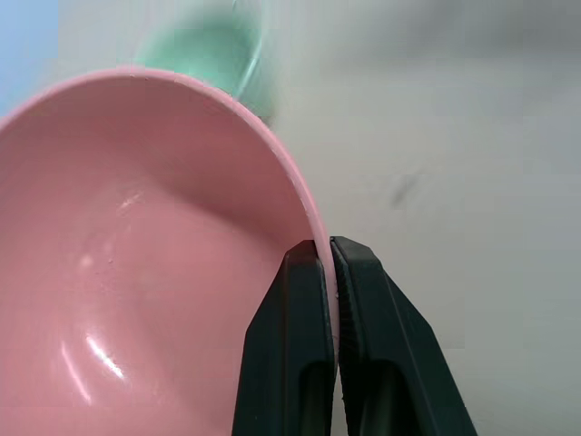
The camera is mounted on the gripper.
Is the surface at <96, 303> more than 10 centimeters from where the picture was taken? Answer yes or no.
Yes.

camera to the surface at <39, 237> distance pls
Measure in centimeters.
13.7 centimeters.

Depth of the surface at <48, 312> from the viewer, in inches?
5.5 inches.

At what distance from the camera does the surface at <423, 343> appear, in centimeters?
6.3 centimeters.

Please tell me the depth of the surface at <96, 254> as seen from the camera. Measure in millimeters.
145 millimeters.

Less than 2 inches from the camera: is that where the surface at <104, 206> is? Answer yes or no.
No.

